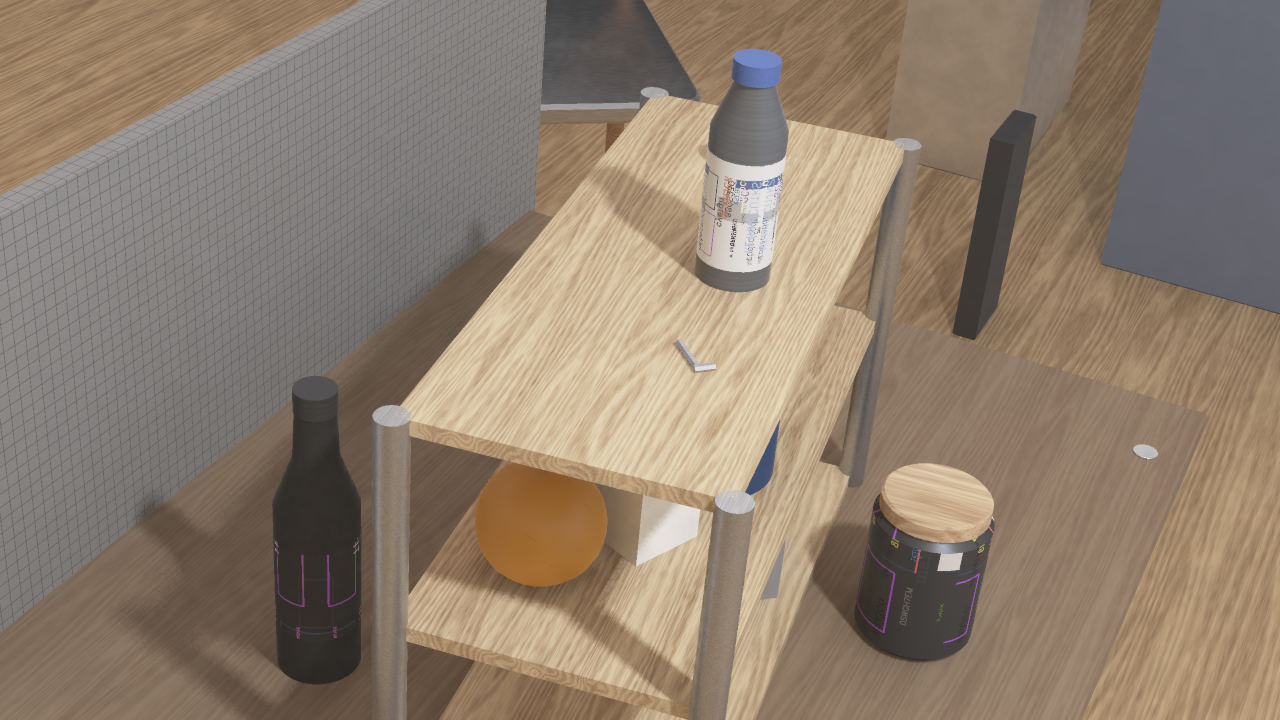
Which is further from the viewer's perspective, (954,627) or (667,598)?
(954,627)

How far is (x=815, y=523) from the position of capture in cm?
152.2

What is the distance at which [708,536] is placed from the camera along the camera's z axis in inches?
48.97

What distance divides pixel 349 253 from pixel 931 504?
1.917 ft

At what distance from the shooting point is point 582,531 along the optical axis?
45.21 inches

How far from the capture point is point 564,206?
129.9cm

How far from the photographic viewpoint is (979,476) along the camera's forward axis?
5.304ft

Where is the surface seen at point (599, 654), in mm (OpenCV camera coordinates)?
(-24, 178, 1135)

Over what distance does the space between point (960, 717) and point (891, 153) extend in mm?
420

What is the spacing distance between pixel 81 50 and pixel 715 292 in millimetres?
2794

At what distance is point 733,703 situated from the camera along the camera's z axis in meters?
1.332

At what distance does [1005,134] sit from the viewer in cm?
284.3

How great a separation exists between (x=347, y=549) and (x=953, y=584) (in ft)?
1.430

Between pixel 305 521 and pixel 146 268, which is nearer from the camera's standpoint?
pixel 305 521

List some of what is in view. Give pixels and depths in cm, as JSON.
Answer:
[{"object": "coin", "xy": [1145, 452], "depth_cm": 166.5}, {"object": "hex key", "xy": [692, 359], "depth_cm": 113.3}]

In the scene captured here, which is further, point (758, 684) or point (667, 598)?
point (758, 684)

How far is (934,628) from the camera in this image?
1.381m

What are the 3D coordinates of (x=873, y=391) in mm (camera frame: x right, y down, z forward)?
(191, 26, 1538)
